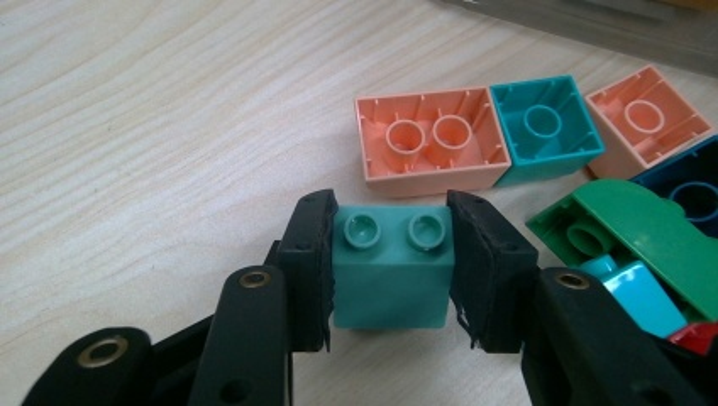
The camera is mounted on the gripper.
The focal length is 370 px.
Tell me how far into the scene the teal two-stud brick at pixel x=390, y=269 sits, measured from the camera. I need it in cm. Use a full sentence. The z-distance from the camera to the teal two-stud brick at pixel x=390, y=269 is 8.7 cm.
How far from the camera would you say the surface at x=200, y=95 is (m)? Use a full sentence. Seen from the camera, the surface at x=200, y=95 lies at a depth of 0.154 m.
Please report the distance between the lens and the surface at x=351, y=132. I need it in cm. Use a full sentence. Seen from the camera, the surface at x=351, y=132 lies at a depth of 14.9 cm.
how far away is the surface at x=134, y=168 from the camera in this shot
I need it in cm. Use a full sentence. From where the picture was taken, the surface at x=134, y=168 is about 14.2 cm away.
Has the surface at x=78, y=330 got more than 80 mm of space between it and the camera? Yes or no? yes
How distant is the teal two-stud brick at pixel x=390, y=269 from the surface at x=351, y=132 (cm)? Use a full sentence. A straight line from the surface at x=351, y=132 to the teal two-stud brick at pixel x=390, y=269 would be 7.7 cm long.
